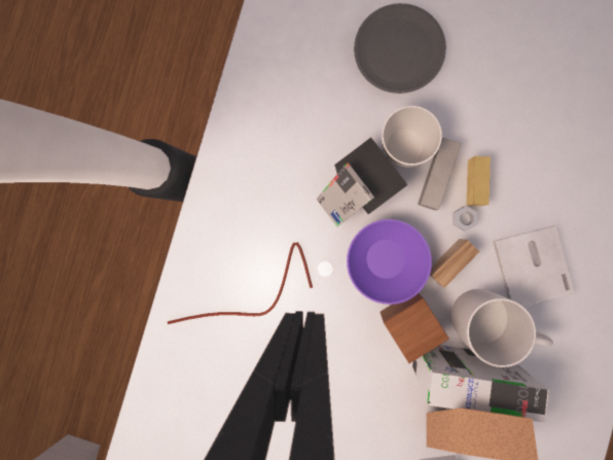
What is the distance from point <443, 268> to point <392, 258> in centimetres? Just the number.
7.6

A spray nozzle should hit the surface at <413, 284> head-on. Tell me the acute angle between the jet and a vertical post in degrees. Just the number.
58

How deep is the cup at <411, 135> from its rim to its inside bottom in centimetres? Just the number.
6.5

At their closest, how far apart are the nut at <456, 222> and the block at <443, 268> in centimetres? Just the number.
1.3

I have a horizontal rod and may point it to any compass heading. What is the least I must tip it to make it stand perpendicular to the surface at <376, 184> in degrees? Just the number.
90

